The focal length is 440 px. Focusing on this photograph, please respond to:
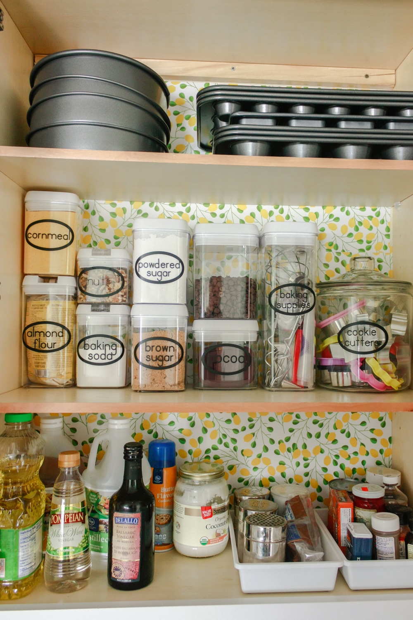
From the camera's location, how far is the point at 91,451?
1.04 metres

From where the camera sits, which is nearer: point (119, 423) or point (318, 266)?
point (119, 423)

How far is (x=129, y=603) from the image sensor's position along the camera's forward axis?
0.87 m

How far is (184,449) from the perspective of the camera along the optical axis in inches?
47.5

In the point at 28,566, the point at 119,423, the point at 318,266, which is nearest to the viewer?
the point at 28,566

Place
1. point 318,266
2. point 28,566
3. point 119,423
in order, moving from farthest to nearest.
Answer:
1. point 318,266
2. point 119,423
3. point 28,566

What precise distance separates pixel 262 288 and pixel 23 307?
0.57 meters

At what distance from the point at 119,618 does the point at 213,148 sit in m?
0.99

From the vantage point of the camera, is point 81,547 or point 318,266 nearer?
point 81,547

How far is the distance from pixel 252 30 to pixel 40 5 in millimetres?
492

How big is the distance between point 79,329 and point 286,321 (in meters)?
0.48

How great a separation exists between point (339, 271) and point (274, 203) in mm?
264

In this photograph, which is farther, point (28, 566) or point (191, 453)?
point (191, 453)

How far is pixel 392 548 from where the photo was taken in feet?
3.14

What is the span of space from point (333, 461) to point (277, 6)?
1140 millimetres

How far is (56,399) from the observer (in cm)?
88

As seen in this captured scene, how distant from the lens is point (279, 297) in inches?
40.4

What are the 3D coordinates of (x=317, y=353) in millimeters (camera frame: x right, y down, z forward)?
(277, 109, 1106)

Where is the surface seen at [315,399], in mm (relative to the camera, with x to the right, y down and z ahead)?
(227, 186, 920)

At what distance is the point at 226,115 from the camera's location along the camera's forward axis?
98cm

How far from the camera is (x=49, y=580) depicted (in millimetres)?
906

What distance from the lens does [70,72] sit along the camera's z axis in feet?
3.00

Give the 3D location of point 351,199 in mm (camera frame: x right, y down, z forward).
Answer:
(384, -294, 1174)
